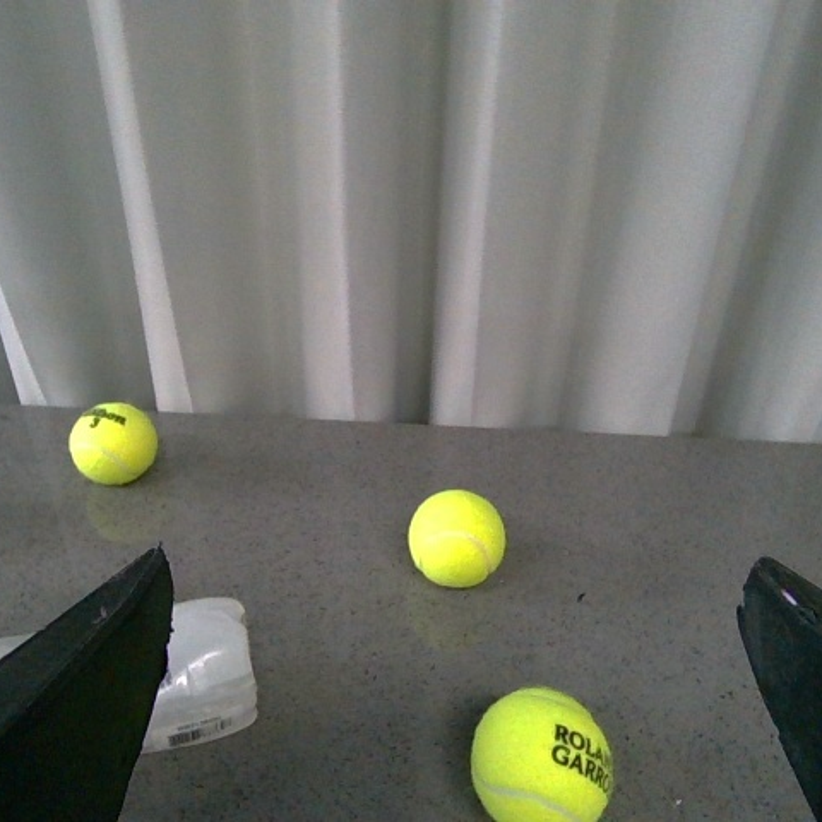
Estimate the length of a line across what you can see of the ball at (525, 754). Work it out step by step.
Real size ≈ 6.5 cm
Edges: (471, 754), (610, 754)
Size in pixels = 610 − 471 = 139 px
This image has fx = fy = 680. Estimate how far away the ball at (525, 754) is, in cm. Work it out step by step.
Distance from the camera = focal length × real size / size in pixels = 680 × 6.5 / 139 = 31.8 cm
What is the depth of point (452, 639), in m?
0.445
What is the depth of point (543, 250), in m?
0.602
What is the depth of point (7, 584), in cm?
47.8
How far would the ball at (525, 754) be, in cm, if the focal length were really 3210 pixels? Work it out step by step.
Distance from the camera = focal length × real size / size in pixels = 3210 × 6.5 / 139 = 150.1 cm
